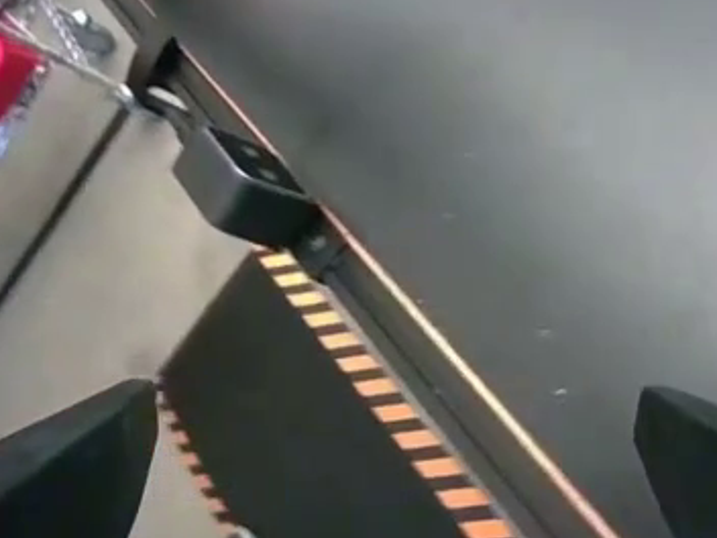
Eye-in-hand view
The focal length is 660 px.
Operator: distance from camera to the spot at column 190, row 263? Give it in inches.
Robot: 64.6 in
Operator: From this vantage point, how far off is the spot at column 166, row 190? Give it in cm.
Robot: 175.7 cm
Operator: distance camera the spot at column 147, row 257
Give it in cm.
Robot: 173.9 cm
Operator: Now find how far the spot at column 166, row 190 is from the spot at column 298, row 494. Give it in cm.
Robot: 90.8 cm
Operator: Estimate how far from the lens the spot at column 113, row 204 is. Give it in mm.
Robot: 1883 mm
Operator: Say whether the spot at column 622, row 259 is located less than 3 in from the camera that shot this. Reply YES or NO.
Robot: NO
